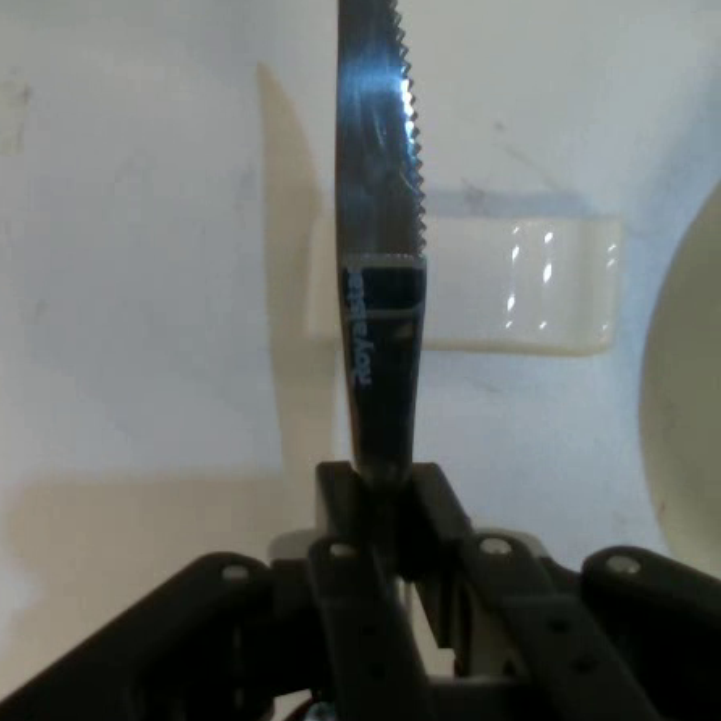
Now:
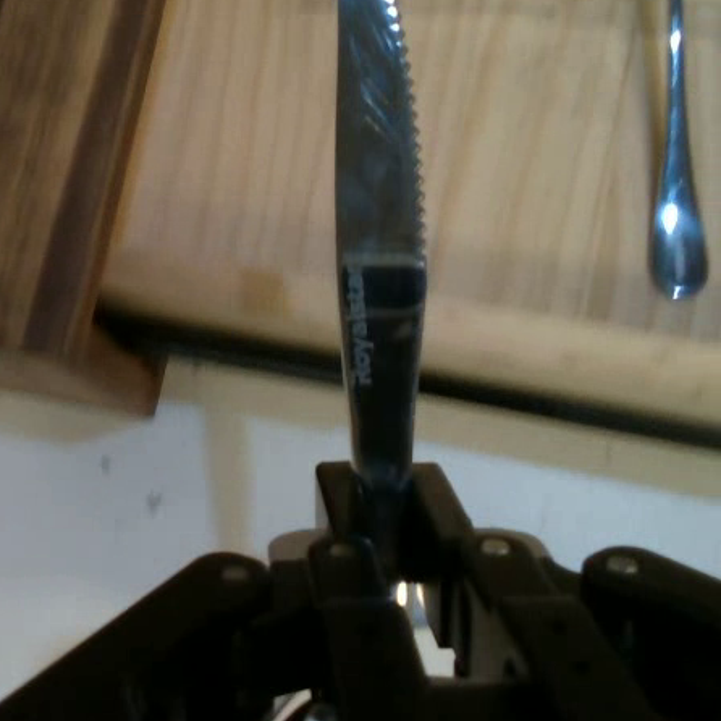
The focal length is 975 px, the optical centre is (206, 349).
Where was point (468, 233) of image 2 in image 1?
out of view
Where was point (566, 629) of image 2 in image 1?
on the gripper
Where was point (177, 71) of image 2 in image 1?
out of view
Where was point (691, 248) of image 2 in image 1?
out of view
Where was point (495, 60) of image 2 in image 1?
out of view
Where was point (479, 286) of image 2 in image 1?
out of view
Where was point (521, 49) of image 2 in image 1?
out of view
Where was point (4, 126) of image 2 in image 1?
out of view
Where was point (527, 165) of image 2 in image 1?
out of view
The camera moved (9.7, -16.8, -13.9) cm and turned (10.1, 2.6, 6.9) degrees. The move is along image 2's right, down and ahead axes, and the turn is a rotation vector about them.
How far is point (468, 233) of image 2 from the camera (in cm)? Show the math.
Match in image 1: out of view, so can't triangulate
Depth by eye ≈ 40.5 cm
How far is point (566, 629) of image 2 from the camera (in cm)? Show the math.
Match in image 1: it moves with the camera, so can't triangulate
Depth by eye ≈ 10.8 cm
